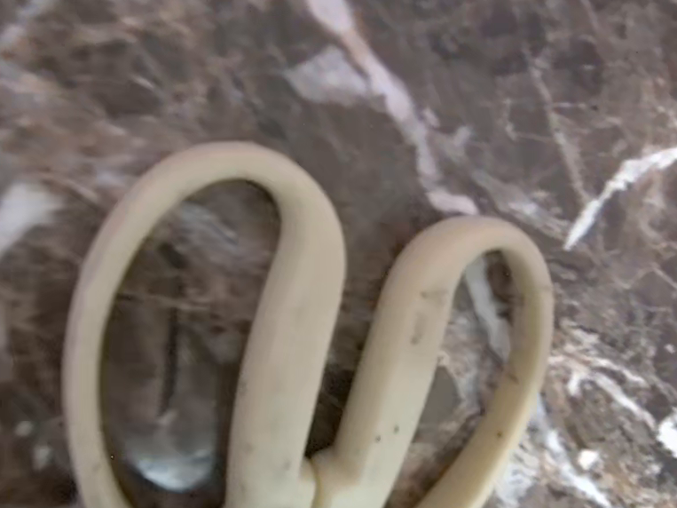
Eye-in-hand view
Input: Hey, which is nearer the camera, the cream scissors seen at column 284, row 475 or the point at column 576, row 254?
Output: the cream scissors seen at column 284, row 475
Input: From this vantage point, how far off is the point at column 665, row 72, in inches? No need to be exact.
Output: 5 in
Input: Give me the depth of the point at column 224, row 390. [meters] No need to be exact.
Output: 0.10 m
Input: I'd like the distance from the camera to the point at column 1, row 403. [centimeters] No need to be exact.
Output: 9 cm
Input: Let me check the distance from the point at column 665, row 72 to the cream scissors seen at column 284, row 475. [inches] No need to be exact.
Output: 4 in
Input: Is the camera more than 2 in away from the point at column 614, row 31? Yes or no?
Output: yes
